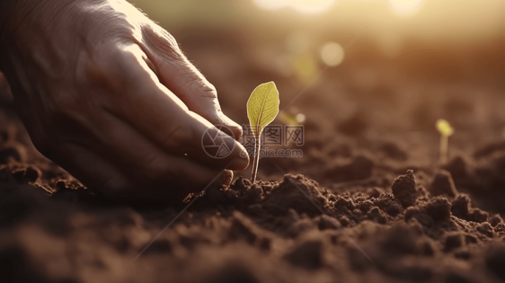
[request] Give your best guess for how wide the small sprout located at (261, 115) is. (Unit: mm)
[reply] 16
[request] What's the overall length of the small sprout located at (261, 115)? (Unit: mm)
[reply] 56
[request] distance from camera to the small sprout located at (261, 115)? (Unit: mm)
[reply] 242
